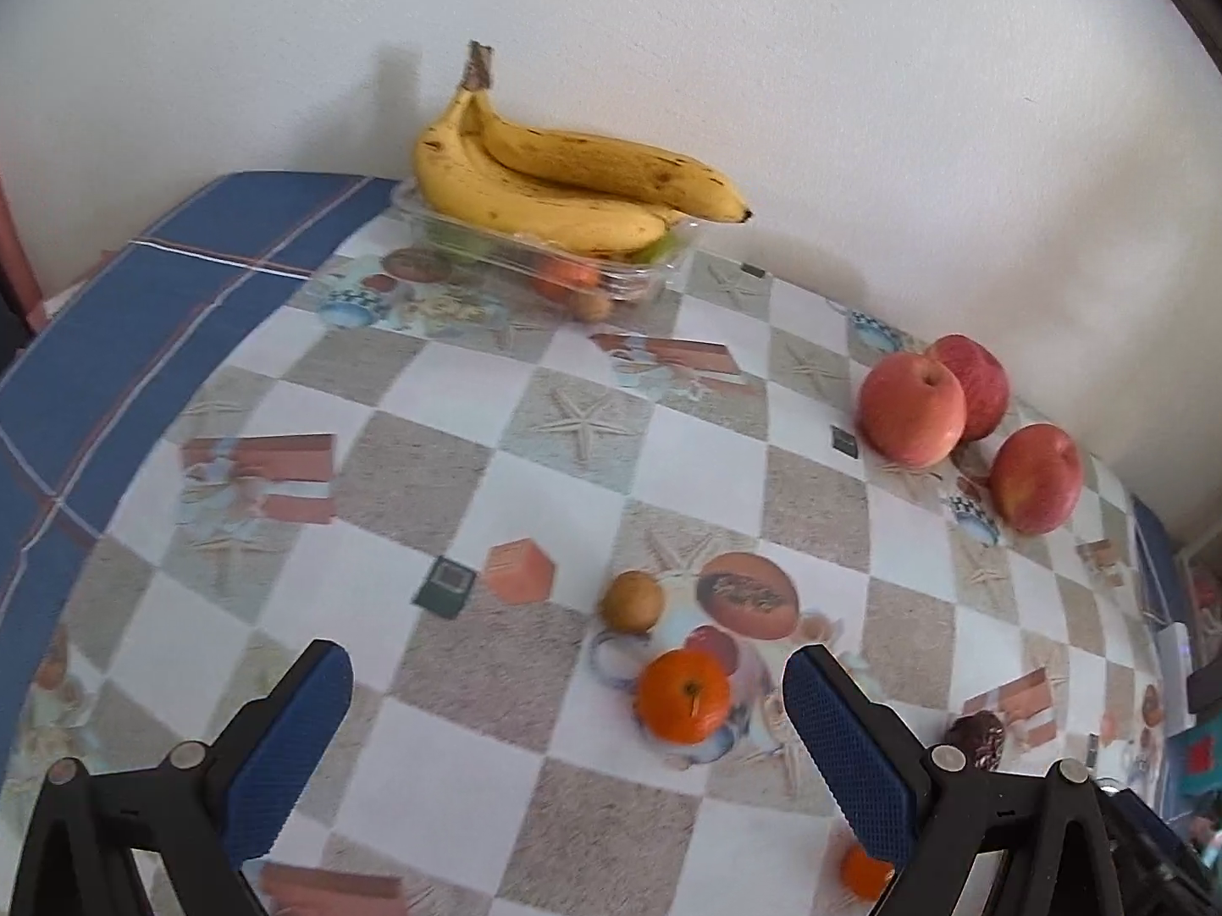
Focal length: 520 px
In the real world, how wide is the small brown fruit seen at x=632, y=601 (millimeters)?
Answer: 24 millimeters.
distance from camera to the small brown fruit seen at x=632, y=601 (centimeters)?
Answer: 19.9 centimeters.
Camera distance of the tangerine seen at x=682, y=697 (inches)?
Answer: 7.0 inches.
